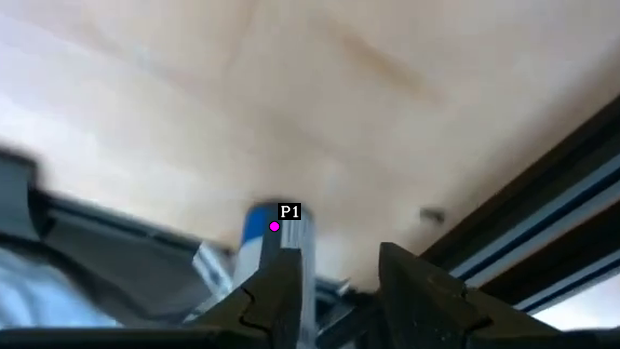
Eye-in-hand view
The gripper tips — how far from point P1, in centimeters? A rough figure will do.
5 cm
